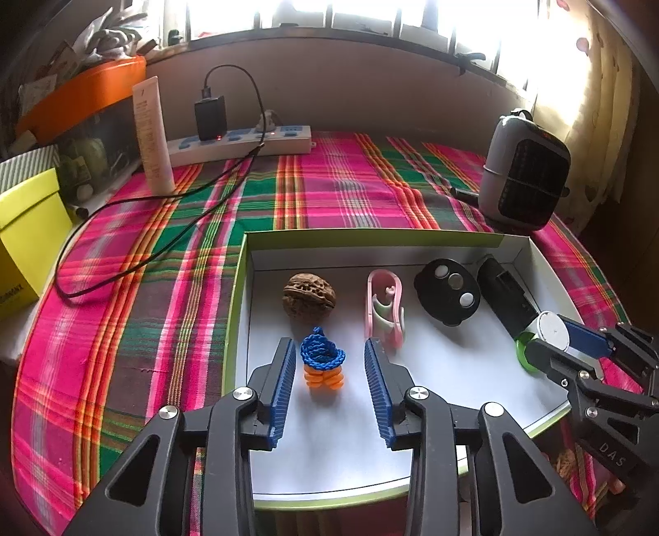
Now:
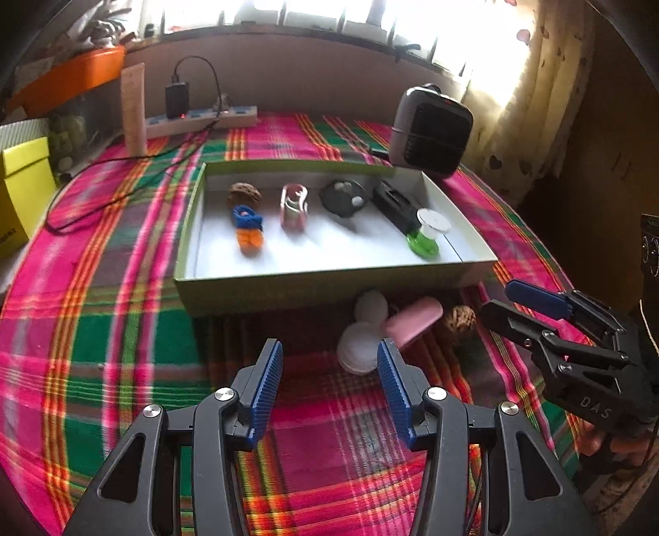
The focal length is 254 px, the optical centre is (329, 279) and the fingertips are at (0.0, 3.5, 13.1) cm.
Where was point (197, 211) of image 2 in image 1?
[240, 314]
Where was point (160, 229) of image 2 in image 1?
[188, 334]
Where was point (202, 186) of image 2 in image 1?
[245, 268]
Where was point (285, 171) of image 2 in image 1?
[365, 245]
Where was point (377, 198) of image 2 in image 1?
[484, 284]
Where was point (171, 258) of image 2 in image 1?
[209, 391]
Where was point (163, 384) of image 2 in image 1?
out of view
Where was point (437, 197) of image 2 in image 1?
[543, 272]
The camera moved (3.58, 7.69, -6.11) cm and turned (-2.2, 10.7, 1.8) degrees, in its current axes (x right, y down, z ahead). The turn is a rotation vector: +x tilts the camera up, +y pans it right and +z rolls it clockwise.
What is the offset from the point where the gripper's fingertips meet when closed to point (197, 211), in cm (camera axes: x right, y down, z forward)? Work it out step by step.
Match in image 1: (240, 314)
Lens distortion: too large to triangulate
Depth ≈ 17.6 cm
Right of the camera ≈ -10.4 cm
Down from the camera ≈ -5.4 cm
Offset = (right, down, depth) - fingertips = (-10.4, -5.4, 17.6) - (0.0, 3.5, 13.1) = (-10.4, -8.9, 4.5) cm
Between the fingers? no
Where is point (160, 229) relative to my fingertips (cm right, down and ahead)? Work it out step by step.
Match in image 1: (188, 334)
Lens distortion: too large to triangulate
Depth ≈ 18.5 cm
Right of the camera ≈ -15.0 cm
Down from the camera ≈ -4.5 cm
Offset = (right, down, depth) - fingertips = (-15.0, -4.5, 18.5) - (0.0, 3.5, 13.1) = (-15.0, -8.0, 5.4) cm
Between the fingers? no
